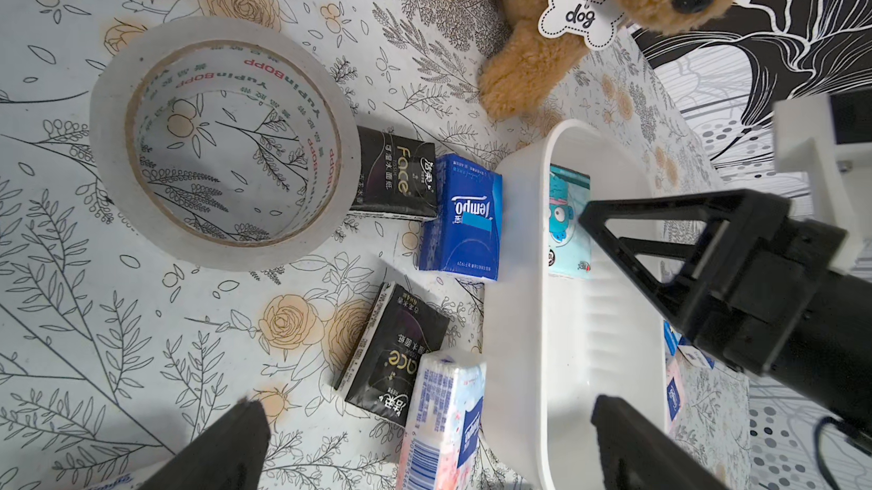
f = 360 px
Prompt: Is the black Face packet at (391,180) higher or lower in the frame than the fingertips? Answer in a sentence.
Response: In the frame, the black Face packet at (391,180) appears higher than the fingertips.

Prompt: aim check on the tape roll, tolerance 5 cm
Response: no

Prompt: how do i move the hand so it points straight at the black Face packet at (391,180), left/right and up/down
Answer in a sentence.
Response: The move is 1.8 cm left and 1.0 cm up.

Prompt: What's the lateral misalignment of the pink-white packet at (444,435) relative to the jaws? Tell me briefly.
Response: 1.1 cm right or so.

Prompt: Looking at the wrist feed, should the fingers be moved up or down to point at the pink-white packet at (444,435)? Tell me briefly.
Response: Down in the wrist-cam view.

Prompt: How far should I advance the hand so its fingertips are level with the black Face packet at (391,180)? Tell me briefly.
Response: 13.1 cm ahead.

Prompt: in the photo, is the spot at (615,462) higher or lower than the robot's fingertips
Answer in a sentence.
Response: In the photo, the spot at (615,462) appears lower than the robot's fingertips.

